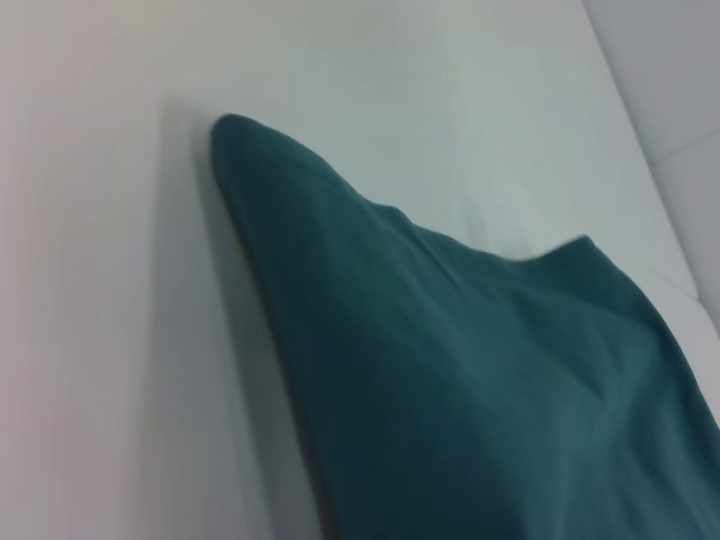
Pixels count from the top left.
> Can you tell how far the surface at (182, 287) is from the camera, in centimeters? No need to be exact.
22 cm
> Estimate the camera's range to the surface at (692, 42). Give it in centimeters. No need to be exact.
88 cm
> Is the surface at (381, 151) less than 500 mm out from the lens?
yes
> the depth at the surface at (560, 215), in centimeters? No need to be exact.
55 cm
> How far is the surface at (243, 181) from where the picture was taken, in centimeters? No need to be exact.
25 cm
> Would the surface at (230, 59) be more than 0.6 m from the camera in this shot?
no
